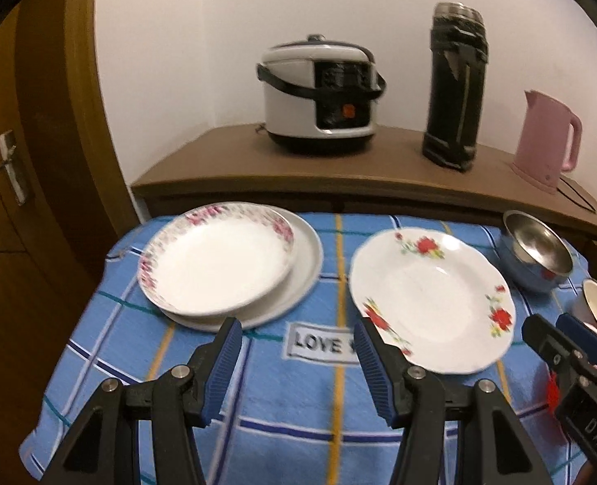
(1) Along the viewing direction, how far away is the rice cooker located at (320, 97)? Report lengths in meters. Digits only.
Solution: 0.338
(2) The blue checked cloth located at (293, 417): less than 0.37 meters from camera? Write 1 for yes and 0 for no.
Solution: 1
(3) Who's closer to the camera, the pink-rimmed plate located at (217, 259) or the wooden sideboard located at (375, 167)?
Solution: pink-rimmed plate
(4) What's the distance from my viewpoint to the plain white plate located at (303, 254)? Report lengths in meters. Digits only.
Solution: 0.287
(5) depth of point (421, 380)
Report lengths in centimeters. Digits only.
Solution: 6.7
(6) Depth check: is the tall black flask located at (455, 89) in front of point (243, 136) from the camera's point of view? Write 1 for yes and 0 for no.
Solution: 1
